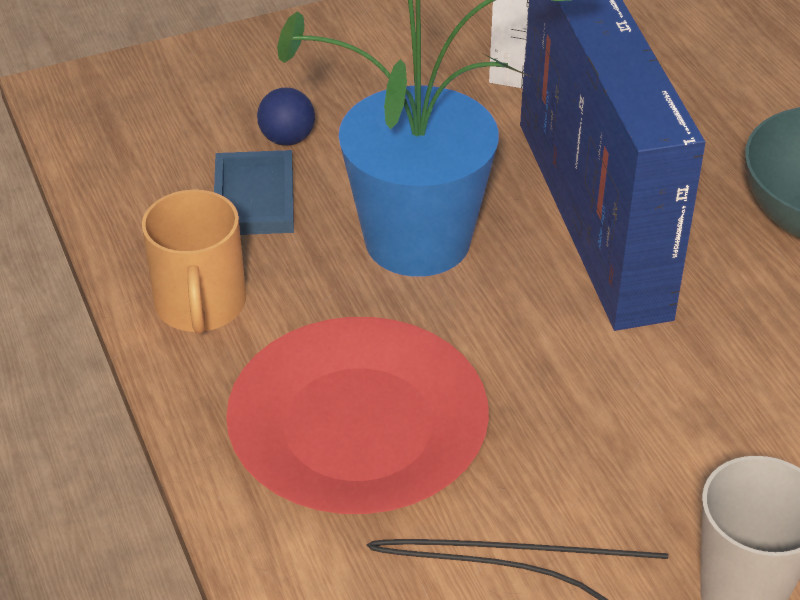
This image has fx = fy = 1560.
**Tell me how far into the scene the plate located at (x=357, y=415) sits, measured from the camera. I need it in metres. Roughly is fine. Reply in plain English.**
I'd say 1.3 m.

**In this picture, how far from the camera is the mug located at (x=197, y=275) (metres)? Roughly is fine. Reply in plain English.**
The depth is 1.3 m.

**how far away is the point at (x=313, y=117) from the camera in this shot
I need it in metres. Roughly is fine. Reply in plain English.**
Close to 1.5 m.

